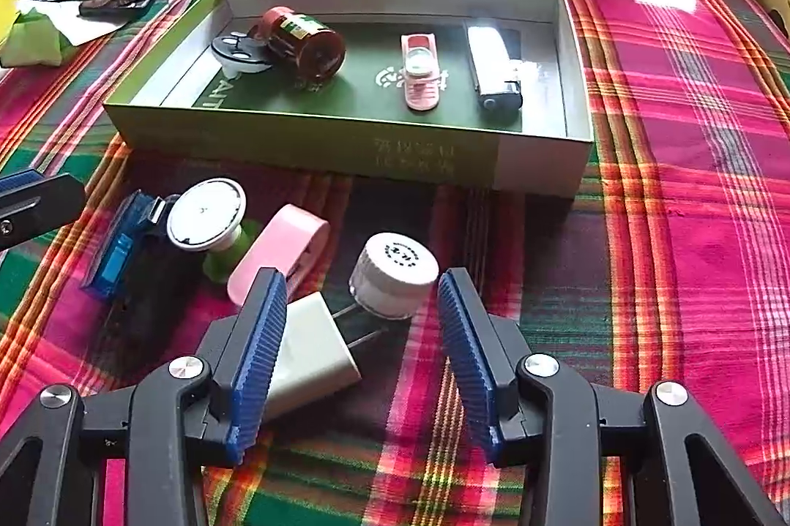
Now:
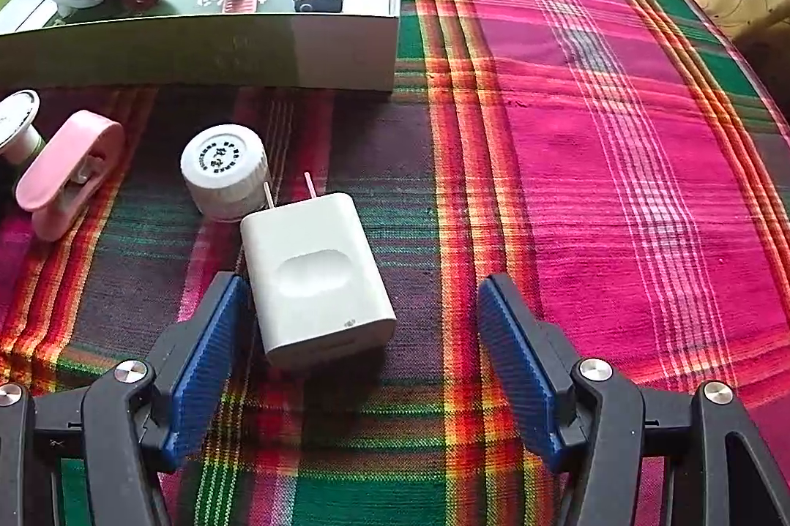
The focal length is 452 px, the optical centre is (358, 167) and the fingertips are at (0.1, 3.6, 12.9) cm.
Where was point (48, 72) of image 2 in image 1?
[223, 145]
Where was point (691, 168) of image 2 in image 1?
out of view
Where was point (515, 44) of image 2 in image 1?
[673, 147]
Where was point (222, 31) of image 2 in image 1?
[426, 137]
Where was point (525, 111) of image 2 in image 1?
[682, 221]
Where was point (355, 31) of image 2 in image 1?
[555, 153]
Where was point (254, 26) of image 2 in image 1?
[460, 138]
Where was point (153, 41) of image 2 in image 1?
[349, 136]
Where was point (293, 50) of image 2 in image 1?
[494, 162]
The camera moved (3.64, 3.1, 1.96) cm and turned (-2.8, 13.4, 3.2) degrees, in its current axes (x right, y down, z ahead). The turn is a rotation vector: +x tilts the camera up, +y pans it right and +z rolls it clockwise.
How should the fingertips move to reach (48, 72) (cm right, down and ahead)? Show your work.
In image 1: (223, 145)
Lens distortion: too large to triangulate
Depth: about 17.5 cm
Right of the camera: about -14.8 cm
Down from the camera: about -4.5 cm
Offset = (right, down, depth) - fingertips = (-14.8, -4.5, 17.5) - (0.1, 3.6, 12.9) = (-14.9, -8.1, 4.6) cm
Between the fingers? no
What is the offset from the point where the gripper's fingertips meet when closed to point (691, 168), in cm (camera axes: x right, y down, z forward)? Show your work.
In image 1: out of view, so can't triangulate
Depth: about 15.4 cm
Right of the camera: about 14.2 cm
Down from the camera: about 0.0 cm
Offset = (right, down, depth) - fingertips = (14.2, 0.0, 15.4) - (0.1, 3.6, 12.9) = (14.1, -3.6, 2.5) cm
Between the fingers? no
